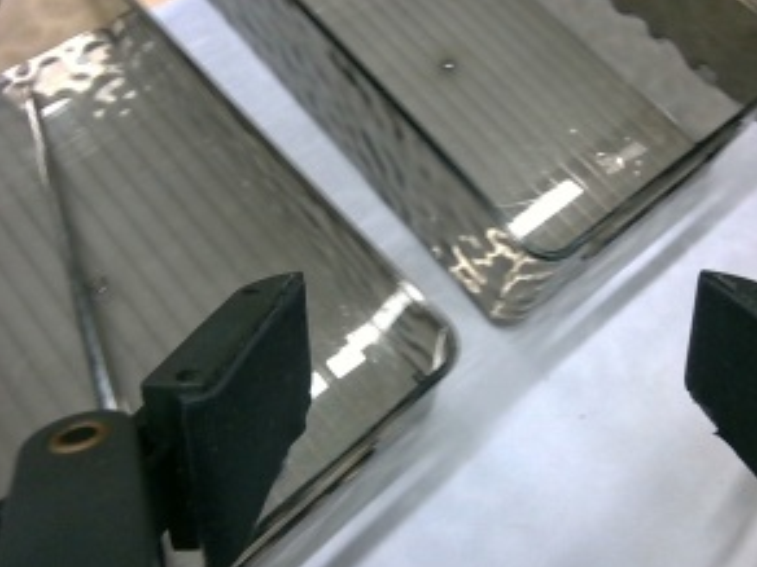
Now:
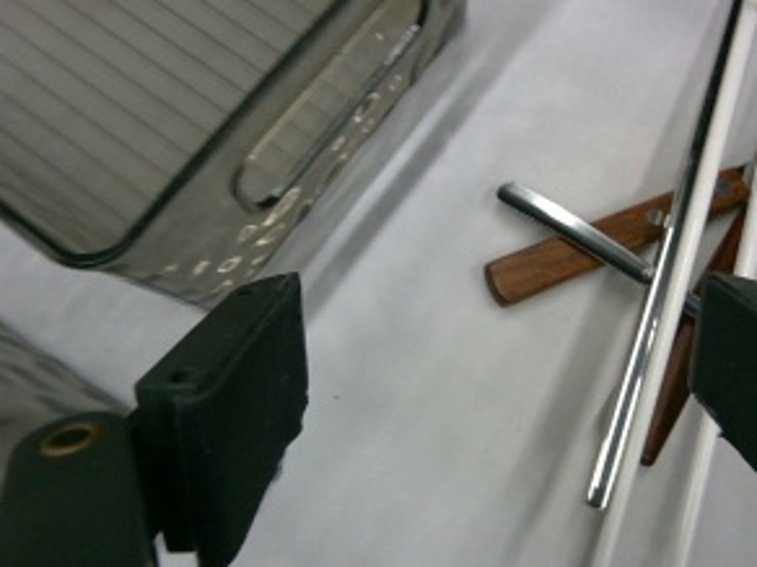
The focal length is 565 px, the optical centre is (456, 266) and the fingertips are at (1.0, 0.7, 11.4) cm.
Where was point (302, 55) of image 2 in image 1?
[668, 175]
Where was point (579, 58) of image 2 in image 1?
out of view
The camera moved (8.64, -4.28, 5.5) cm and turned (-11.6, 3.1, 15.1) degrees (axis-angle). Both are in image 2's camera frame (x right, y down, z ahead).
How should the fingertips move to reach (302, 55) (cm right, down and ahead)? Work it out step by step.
Match in image 1: (668, 175)
Lens distortion: small
Corrected for the turn = (668, 175) rotated by (11.6, -3.1, -15.1) degrees = (599, 4)
Disparity in x = 599 - 302 = 297 px
Pixels from centre = 599 - 456 = 143 px
Depth = (focal length · move right - pixels from centre · move ahead) / disparity = (565 · 8.64 - 143 · 5.5) / 297 = (4881.6 - 786.5) / 297 = 4095.1 / 297 = 13.8 cm
Right of the camera = (x - centre x) · depth / focal length = (302 - 456) · 13.8 / 565 = -3.8 cm
Down from the camera = (y - centre y) · depth / focal length = (55 - 266) · 13.8 / 565 = -5.2 cm
Offset = (right, down, depth) - fingertips = (-3.8, -5.2, 13.8) - (1.0, 0.7, 11.4) = (-4.8, -5.9, 2.4) cm
If I closed now, would that point be between the fingertips? no
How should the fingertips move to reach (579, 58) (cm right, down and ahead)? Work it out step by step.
Match in image 1: out of view, so can't triangulate
Depth by eye ≈ 22.0 cm
Right of the camera = (x - centre x) · depth / focal length = (579 - 456) · 22.0 / 565 = 4.8 cm
Down from the camera = (y - centre y) · depth / focal length = (58 - 266) · 22.0 / 565 = -8.1 cm
Offset = (right, down, depth) - fingertips = (4.8, -8.1, 22.0) - (1.0, 0.7, 11.4) = (3.8, -8.8, 10.6) cm
If I closed now, would that point be between the fingertips? no
